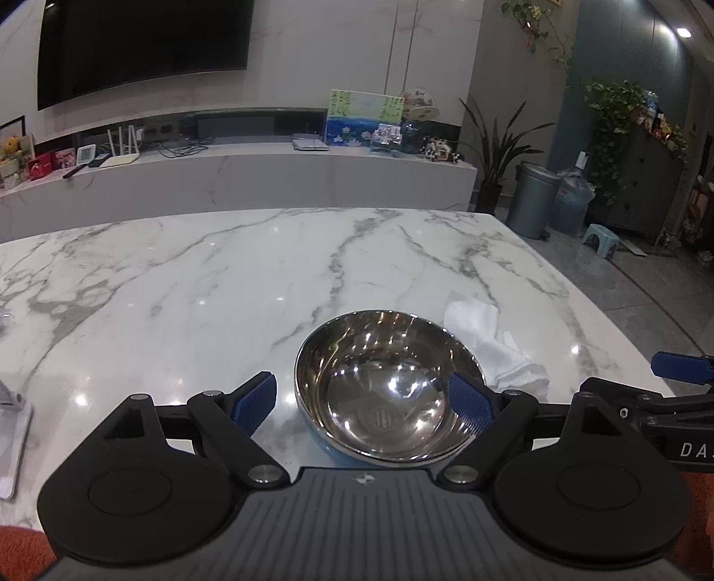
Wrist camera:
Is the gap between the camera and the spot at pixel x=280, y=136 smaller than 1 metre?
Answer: No.
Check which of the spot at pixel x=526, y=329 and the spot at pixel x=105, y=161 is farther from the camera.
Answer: The spot at pixel x=105, y=161.
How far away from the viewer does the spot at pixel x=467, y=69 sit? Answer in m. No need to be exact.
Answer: 1.5 metres.
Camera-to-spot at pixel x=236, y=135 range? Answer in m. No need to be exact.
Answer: 1.4 metres.
